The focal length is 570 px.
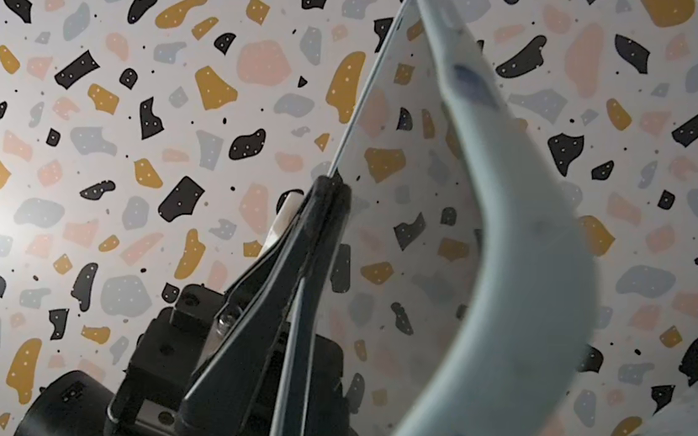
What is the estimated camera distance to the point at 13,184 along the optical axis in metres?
0.635

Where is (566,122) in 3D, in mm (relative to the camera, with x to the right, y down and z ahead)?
(235, -94, 719)

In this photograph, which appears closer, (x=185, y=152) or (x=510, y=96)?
(x=185, y=152)

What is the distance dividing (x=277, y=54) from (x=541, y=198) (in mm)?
669

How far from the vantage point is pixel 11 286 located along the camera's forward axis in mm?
623

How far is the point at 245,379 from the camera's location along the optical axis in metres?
0.171

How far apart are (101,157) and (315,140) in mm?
259

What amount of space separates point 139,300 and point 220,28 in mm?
319

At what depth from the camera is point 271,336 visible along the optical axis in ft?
0.553

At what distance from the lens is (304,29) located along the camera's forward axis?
697mm

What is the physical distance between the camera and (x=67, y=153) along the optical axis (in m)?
0.649

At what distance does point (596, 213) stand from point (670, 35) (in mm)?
194

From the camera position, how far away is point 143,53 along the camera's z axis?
2.207ft

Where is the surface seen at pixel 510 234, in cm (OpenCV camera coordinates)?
(1.3, 0.2, 5.1)

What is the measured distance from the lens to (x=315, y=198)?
16.8cm

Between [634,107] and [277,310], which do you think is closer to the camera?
[277,310]

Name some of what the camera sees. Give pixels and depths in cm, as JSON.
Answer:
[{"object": "pale grey-blue case", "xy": [491, 285], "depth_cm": 4.9}]
